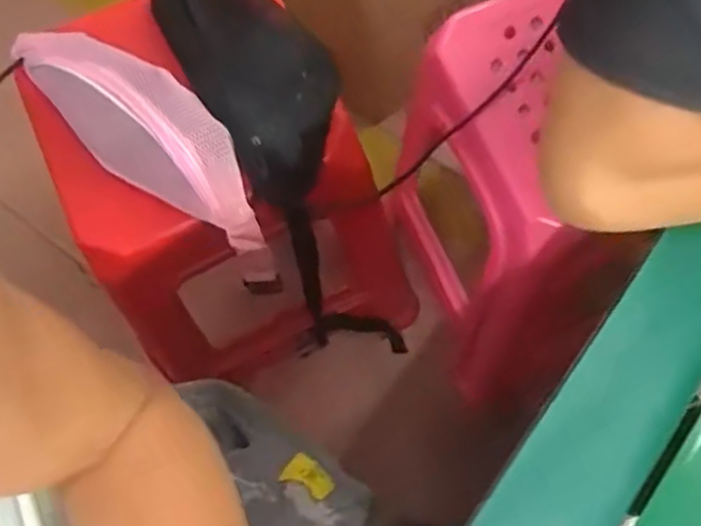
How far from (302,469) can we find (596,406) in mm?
283

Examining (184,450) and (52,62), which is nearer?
(184,450)

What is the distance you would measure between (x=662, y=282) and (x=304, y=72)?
18.20 inches

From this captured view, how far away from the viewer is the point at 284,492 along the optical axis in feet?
1.665

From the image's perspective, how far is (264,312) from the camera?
37.24 inches

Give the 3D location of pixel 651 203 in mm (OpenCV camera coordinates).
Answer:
(138, -27, 321)

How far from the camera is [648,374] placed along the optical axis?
317mm

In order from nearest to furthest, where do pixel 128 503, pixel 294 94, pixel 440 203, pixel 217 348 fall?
1. pixel 128 503
2. pixel 294 94
3. pixel 217 348
4. pixel 440 203

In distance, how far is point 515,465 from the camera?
31.4cm

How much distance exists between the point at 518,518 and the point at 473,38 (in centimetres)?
59.1

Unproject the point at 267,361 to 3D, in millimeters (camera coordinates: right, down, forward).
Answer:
(-114, 135, 982)

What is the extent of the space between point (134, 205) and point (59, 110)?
11.7 centimetres

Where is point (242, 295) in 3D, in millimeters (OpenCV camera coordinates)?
(-140, 42, 931)

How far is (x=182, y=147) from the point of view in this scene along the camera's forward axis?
62.4 cm

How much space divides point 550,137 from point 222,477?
0.741 ft

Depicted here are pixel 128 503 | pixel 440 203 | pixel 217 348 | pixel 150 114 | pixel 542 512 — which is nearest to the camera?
pixel 542 512

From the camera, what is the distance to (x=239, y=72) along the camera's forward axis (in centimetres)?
73.1

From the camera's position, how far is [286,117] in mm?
690

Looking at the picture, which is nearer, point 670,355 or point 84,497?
point 670,355

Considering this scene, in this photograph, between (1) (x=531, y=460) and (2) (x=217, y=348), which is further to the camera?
(2) (x=217, y=348)

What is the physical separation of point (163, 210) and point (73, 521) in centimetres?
39.4

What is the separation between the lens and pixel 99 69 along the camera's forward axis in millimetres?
669

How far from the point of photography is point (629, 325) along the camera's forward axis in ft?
1.072
